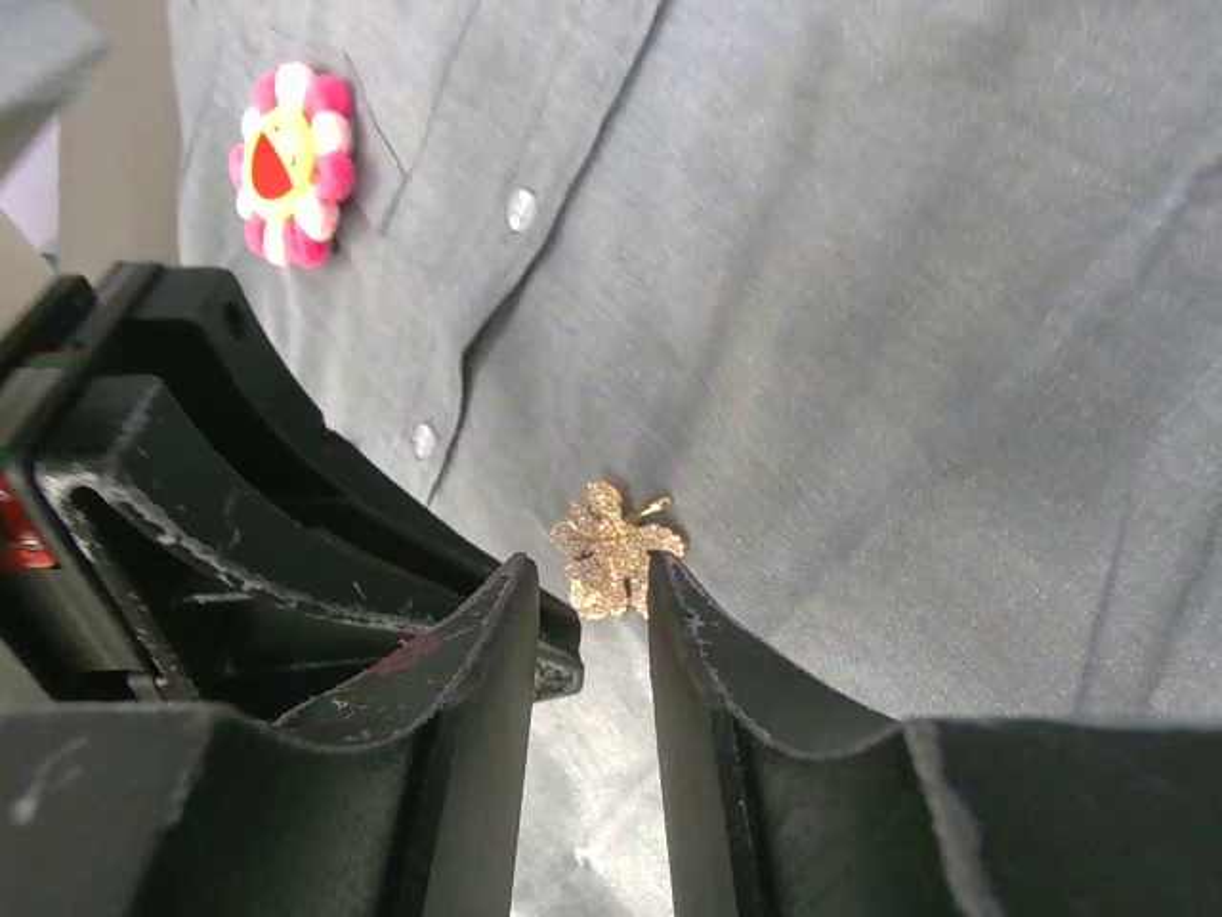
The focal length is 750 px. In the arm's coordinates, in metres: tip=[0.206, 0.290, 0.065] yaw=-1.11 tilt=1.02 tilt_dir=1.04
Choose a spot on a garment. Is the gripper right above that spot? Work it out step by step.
Garment: at (850, 276)
Spot straight below the gripper: (720, 536)
Offset right in the image ≈ 0.033 m
Offset up in the image ≈ 0.060 m
Image right, in the arm's axes = (cos(yaw), sin(yaw)) = (cos(-1.11), sin(-1.11)) = (0.445, -0.896)
Image up, in the arm's axes = (-sin(yaw), cos(yaw)) = (0.896, 0.445)
Move = offset right · image right + offset up · image up = 0.033 · (0.445, -0.896) + 0.060 · (0.896, 0.445) = (0.068, -0.003) m
Target = tip + move = (0.206, 0.290) + (0.068, -0.003) = (0.274, 0.287) m
Length of the move = √(0.068² + (-0.003)²) = 0.068 m
Lined up (within 0.02 m)? 0.068 ≥ 0.02, so no
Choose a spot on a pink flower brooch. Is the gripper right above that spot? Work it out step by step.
Pink flower brooch: at (291, 163)
Spot straight below the gripper: (720, 536)
Offset right in the image ≈ -0.167 m
Offset up in the image ≈ 0.116 m
Image right, in the arm's axes = (cos(yaw), sin(yaw)) = (cos(-1.11), sin(-1.11)) = (0.445, -0.896)
Image up, in the arm's axes = (-sin(yaw), cos(yaw)) = (0.896, 0.445)
Move = offset right · image right + offset up · image up = -0.167 · (0.445, -0.896) + 0.116 · (0.896, 0.445) = (0.030, 0.201) m
Target = tip + move = (0.206, 0.290) + (0.030, 0.201) = (0.236, 0.491) m
Length of the move = √(0.030² + 0.201²) = 0.203 m
Lined up (within 0.02 m)? 0.203 ≥ 0.02, so no
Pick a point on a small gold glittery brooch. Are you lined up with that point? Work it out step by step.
Small gold glittery brooch: at (604, 543)
Spot straight below the gripper: (720, 536)
Offset right in the image ≈ -0.035 m
Offset up in the image ≈ -0.006 m
Image right, in the arm's axes = (cos(yaw), sin(yaw)) = (cos(-1.11), sin(-1.11)) = (0.445, -0.896)
Image up, in the arm's axes = (-sin(yaw), cos(yaw)) = (0.896, 0.445)
Move = offset right · image right + offset up · image up = -0.035 · (0.445, -0.896) + (-0.006) · (0.896, 0.445) = (-0.021, 0.029) m
Target = tip + move = (0.206, 0.290) + (-0.021, 0.029) = (0.185, 0.319) m
Length of the move = √((-0.021)² + 0.029²) = 0.036 m
Lined up (within 0.02 m)? 0.036 ≥ 0.02, so no
